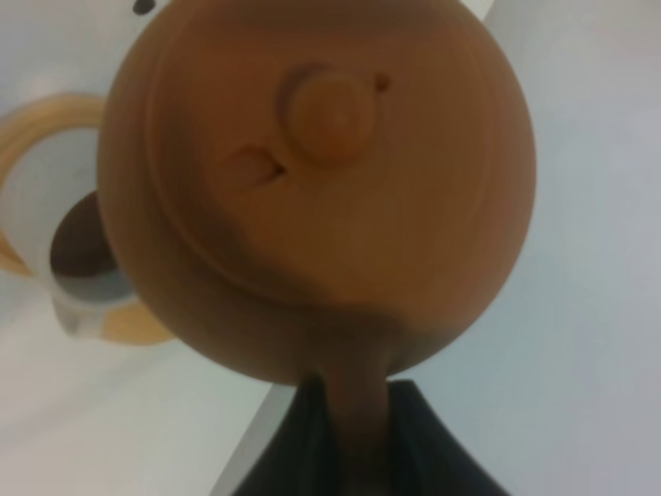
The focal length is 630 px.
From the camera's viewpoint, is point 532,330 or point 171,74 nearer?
point 171,74

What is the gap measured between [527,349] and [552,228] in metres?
0.084

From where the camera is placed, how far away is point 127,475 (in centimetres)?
35.4

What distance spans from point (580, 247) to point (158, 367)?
262 millimetres

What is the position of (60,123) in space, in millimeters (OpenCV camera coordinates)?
(-92, -43, 215)

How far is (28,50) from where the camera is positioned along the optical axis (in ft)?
0.657

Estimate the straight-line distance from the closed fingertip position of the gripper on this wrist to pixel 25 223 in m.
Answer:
0.134

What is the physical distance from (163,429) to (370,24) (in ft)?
0.965

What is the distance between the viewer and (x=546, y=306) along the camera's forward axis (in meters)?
0.412

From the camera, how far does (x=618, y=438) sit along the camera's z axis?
41.7 centimetres

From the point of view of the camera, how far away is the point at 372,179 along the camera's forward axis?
0.388ft

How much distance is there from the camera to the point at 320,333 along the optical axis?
0.113 m

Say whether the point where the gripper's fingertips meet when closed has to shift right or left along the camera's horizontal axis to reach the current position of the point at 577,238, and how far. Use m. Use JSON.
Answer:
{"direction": "right", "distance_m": 0.150}

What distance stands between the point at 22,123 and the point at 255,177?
0.426 feet

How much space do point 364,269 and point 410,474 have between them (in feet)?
0.128

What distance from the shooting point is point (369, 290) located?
115 millimetres

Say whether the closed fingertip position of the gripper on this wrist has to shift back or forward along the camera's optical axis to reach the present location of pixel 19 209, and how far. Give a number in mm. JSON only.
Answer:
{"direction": "forward", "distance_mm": 83}

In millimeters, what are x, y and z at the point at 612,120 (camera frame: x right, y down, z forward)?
(163, -75, 370)

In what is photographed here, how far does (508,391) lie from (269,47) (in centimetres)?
36.7

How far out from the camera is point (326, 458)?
0.096m

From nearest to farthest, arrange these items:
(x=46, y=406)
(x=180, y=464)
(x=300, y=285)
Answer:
(x=300, y=285)
(x=46, y=406)
(x=180, y=464)

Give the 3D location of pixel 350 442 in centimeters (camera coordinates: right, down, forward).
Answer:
(0.3, 3.0, 9.9)

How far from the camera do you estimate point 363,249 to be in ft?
0.381

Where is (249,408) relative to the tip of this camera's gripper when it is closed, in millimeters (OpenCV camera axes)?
(-56, 73, 287)

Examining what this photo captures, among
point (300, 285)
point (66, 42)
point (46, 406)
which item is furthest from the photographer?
point (46, 406)

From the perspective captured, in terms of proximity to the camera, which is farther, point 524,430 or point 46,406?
point 524,430
